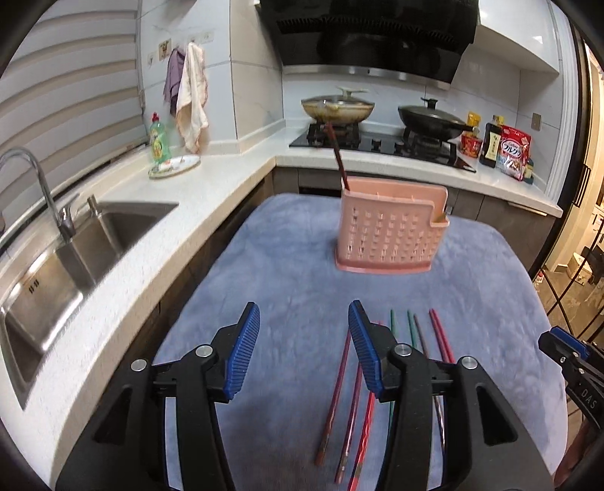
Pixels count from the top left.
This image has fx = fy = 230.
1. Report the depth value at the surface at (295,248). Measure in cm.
The camera is 44.3 centimetres from the surface at (295,248).
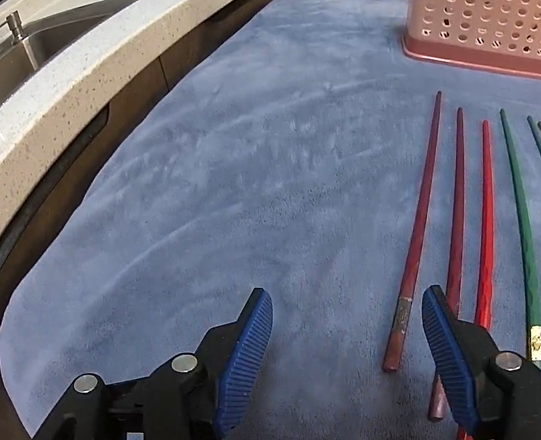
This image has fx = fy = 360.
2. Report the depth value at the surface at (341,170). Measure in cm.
The camera is 23.3 centimetres from the surface at (341,170).
